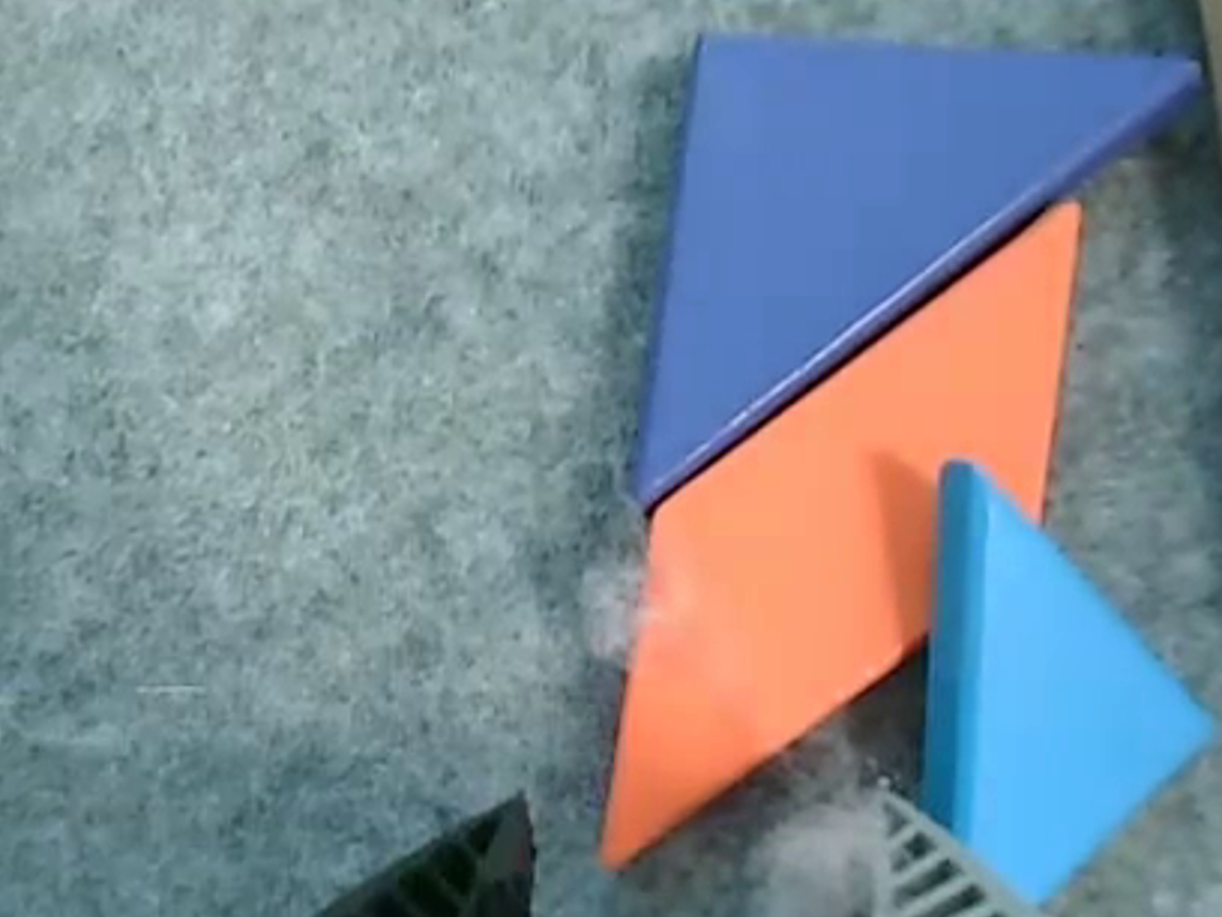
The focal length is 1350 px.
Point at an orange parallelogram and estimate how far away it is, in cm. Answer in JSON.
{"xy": [789, 558], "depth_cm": 12.5}
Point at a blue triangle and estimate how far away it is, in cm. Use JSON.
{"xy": [849, 169], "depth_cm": 12.8}
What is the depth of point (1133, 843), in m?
0.126
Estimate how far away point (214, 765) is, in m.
0.144
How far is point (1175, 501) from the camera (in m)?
0.129
